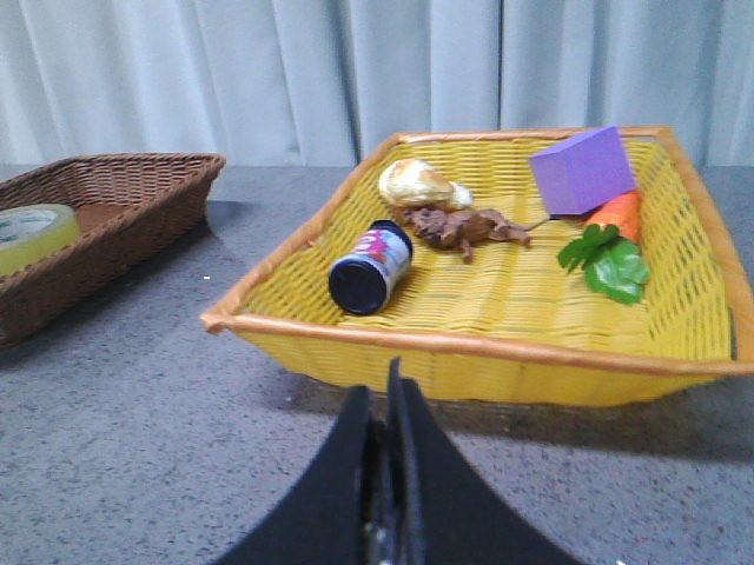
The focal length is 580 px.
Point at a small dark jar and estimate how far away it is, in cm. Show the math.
Pixel: (370, 268)
Opposite edges: (352, 250), (394, 290)
Size in the image = sqrt((394 - 352)^2 + (290 - 250)^2) = 58 px
True size ≈ 4.3 cm
Distance = focal length * true size / size in the image = 580 * 4.3 / 58 = 43.0 cm
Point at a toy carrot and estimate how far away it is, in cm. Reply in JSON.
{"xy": [613, 230], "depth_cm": 44.0}
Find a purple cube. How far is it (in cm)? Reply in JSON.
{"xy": [582, 170], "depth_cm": 50.6}
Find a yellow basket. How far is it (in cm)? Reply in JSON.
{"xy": [495, 352], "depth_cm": 28.4}
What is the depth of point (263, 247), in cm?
59.2
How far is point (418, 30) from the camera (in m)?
0.72
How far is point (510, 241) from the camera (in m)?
0.53
